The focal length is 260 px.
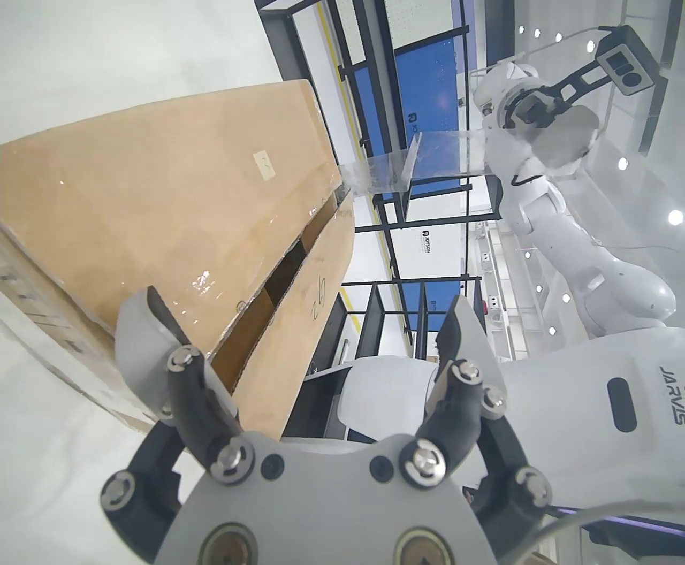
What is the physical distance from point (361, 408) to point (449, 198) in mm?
3047

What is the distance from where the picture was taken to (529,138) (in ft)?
0.959

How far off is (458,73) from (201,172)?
2925 millimetres

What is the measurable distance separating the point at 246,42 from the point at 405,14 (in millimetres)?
2505

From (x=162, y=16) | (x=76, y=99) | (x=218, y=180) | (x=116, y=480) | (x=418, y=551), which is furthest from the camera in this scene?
(x=162, y=16)

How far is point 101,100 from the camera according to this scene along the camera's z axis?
0.227m

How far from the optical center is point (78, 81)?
0.681 ft

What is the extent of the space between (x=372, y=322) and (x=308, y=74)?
1.386m

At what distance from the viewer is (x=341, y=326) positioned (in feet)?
7.072

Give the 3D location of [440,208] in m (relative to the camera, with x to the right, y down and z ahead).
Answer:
(1.354, -0.940, 3.052)

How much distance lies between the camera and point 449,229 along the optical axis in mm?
3138

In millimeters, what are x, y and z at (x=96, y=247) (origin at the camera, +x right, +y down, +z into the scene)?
(-88, -15, 93)

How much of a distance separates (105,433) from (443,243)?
3.564 metres

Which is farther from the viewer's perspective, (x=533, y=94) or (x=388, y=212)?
(x=388, y=212)

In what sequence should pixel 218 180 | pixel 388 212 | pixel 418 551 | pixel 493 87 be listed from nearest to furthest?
pixel 418 551, pixel 218 180, pixel 493 87, pixel 388 212

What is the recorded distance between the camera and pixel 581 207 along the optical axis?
371.0cm

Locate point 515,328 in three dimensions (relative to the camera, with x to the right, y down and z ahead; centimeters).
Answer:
(287.8, 63.9, 382.1)

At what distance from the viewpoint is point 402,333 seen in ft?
12.722

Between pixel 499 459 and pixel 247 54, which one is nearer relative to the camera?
pixel 499 459

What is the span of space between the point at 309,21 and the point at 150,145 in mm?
2770

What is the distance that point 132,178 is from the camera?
0.347 feet

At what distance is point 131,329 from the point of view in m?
0.077

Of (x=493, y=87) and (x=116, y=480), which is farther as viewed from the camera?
(x=493, y=87)
